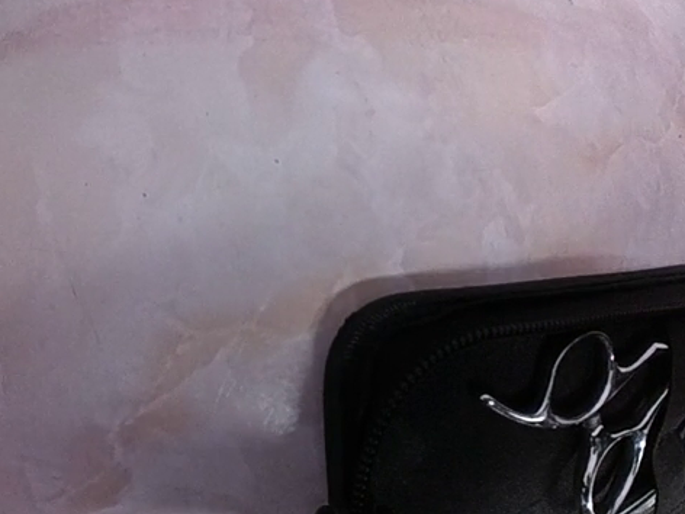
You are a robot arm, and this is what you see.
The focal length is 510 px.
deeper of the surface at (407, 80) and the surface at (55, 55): the surface at (407, 80)
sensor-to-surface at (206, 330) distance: 88 mm
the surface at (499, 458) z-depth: 110 mm
